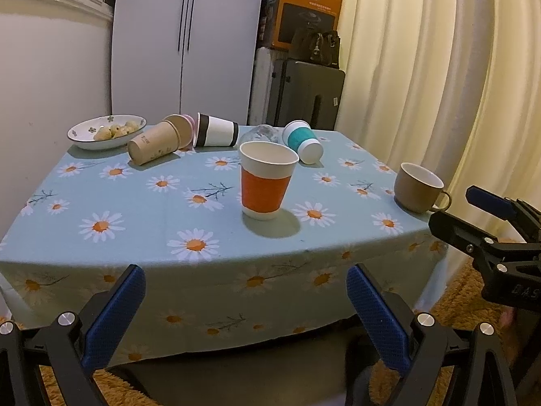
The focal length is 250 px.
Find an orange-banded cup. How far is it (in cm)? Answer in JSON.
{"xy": [267, 164], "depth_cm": 29.5}
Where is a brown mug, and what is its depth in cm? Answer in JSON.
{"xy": [417, 188], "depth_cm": 38.1}
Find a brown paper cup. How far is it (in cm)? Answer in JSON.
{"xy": [161, 138], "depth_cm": 44.9}
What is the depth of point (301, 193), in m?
0.42
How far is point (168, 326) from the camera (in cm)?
31.9
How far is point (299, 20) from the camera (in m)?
1.27
